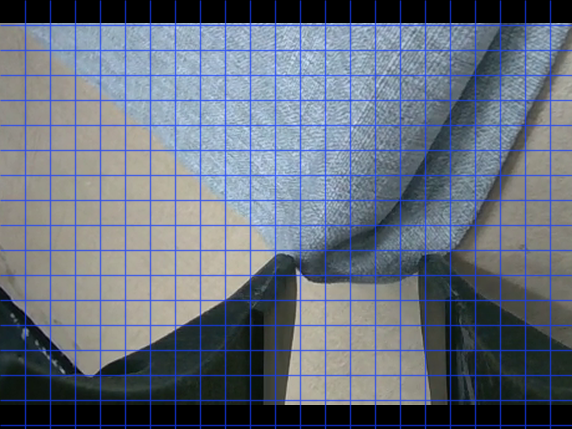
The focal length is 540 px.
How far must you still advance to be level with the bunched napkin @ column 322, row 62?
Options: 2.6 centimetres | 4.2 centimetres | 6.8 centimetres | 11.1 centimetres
4.2 centimetres
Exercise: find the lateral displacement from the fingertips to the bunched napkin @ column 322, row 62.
Left: 0.9 centimetres
